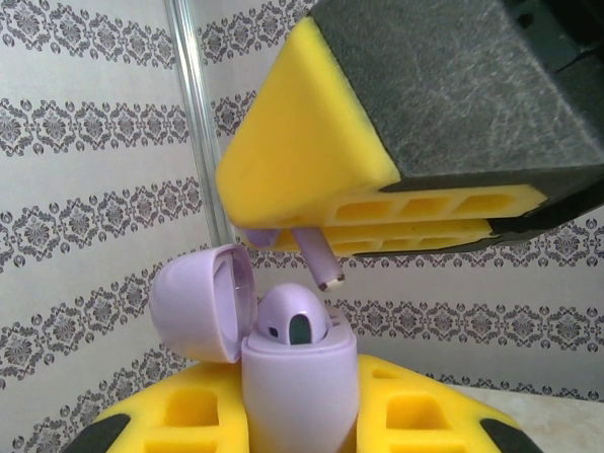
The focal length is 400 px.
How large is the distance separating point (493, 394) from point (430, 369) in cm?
13.1

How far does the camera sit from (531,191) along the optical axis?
6.7cm

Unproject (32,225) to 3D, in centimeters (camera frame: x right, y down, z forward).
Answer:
(-34.4, -0.1, 50.5)

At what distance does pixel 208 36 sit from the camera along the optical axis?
0.735 metres

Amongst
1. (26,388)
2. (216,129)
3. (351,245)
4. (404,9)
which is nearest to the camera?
(404,9)

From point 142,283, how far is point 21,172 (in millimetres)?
241

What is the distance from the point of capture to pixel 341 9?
0.068 metres

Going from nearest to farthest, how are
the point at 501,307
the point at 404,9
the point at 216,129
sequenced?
the point at 404,9 → the point at 501,307 → the point at 216,129

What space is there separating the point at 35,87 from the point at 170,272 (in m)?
0.577

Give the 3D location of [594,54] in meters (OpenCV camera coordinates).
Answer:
(0.051, -0.030, 0.069)

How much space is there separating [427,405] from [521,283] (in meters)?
0.607

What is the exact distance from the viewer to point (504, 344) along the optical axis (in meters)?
0.631

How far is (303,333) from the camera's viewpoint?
7.5 centimetres

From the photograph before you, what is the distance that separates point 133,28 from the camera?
66.0 cm

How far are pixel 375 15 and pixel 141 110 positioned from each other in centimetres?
68.3

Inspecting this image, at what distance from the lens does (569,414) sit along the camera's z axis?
1.687 feet

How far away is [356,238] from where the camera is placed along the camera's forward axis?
0.305 ft

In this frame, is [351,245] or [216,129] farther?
[216,129]

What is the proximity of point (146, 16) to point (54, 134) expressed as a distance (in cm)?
29.1

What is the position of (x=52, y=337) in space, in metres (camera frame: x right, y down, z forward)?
(-0.329, 0.147, 0.519)

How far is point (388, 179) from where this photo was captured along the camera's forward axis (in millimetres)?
60

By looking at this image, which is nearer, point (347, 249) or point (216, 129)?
point (347, 249)

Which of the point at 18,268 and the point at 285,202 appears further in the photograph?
the point at 18,268
